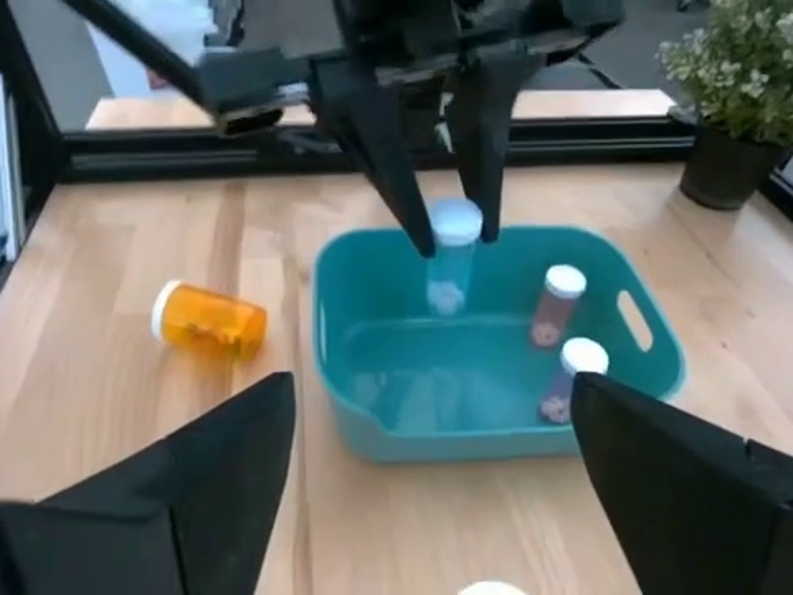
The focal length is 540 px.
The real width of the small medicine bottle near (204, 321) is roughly 4.0 cm.
